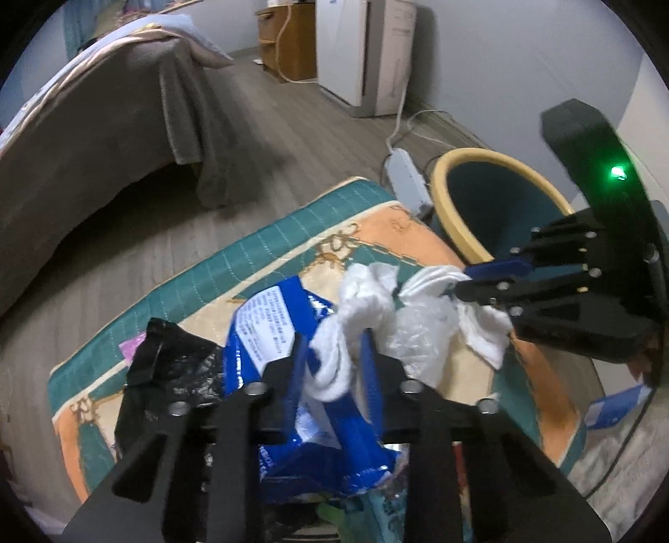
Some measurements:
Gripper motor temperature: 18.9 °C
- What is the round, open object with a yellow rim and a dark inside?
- A bin
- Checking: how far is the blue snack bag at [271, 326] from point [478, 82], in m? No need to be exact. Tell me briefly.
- roughly 0.92 m
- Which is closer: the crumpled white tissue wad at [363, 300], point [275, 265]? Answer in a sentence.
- The crumpled white tissue wad at [363, 300] is closest.
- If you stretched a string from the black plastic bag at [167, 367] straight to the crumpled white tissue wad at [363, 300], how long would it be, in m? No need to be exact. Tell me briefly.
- Roughly 0.13 m in a straight line.
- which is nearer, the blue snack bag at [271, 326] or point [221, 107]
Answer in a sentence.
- It's the blue snack bag at [271, 326].
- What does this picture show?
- A black robotic gripper is held over a pile of wrappers, plastic bags and crumpled white material on a patterned cloth in a room with a grey wood-look floor.
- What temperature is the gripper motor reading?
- 18.9 °C
